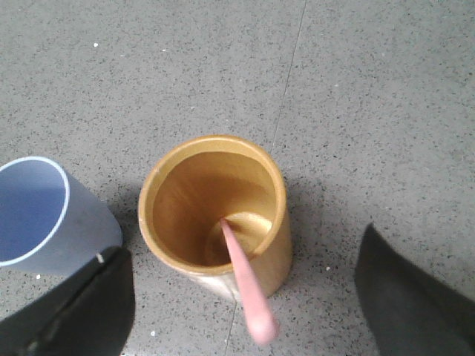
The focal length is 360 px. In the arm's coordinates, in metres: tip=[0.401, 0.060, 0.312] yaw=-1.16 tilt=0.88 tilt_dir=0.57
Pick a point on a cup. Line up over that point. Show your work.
Cup: at (215, 177)
Going straight down, the gripper lands at: (253, 281)
Error right in the image: about -0.037 m
Error up in the image: about 0.088 m
Image right, in the arm's axes = (cos(yaw), sin(yaw)) = (cos(-1.16), sin(-1.16)) = (0.399, -0.917)
Image up, in the arm's axes = (-sin(yaw), cos(yaw)) = (0.917, 0.399)
Move = error right * image right + error up * image up = -0.037 * (0.399, -0.917) + 0.088 * (0.917, 0.399) = (0.066, 0.069) m
Target = tip + move = (0.401, 0.060) + (0.066, 0.069) = (0.467, 0.129) m
Distance to move = sqrt(0.066^2 + 0.069^2) = 0.095 m
Already lined up (within 0.02 m)? 0.095 >= 0.02, so no
